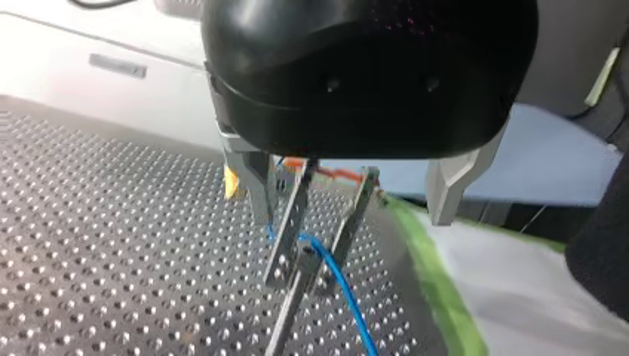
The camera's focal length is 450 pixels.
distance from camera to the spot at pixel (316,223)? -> 51.7 centimetres
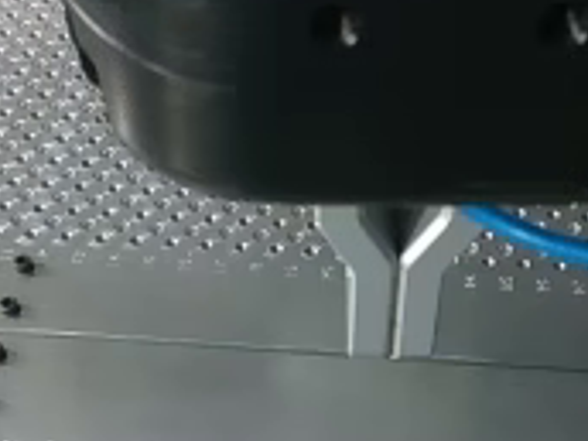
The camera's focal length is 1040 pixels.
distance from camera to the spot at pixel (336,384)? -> 52.3 centimetres
